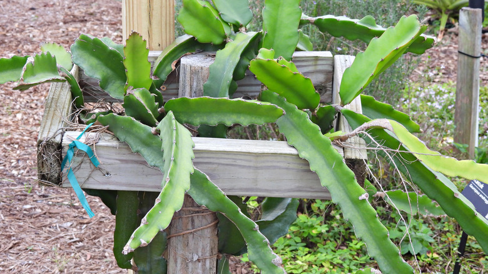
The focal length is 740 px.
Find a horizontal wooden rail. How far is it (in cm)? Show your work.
Location: (210, 159)
Edges: (64, 154), (341, 152)
Size in the image = sqrt((341 - 64)**2 + (154 - 152)**2) = 277 px
True size ~ 58.5 cm
Distance = focal length * true size / size in the image = 740 * 58.5 / 277 = 156.3 cm
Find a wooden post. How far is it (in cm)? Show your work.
Location: (468, 79)
Edges: (469, 7), (470, 157)
Size in the image = sqrt((470 - 469)**2 + (157 - 7)**2) = 150 px
True size ~ 66.2 cm
Distance = focal length * true size / size in the image = 740 * 66.2 / 150 = 326.6 cm
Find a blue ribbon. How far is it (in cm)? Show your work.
Location: (71, 174)
Edges: (85, 127), (90, 216)
Size in the image = sqrt((90 - 85)**2 + (216 - 127)**2) = 89 px
True size ~ 18.7 cm
Distance = focal length * true size / size in the image = 740 * 18.7 / 89 = 155.5 cm
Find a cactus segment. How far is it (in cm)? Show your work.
Location: (169, 182)
Edges: (144, 245), (183, 126)
Size in the image = sqrt((183 - 144)**2 + (245 - 126)**2) = 125 px
True size ~ 23.4 cm
Distance = focal length * true size / size in the image = 740 * 23.4 / 125 = 138.5 cm
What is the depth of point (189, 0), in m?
1.787
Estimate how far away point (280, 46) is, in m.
1.786
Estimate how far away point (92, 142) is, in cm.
155.2
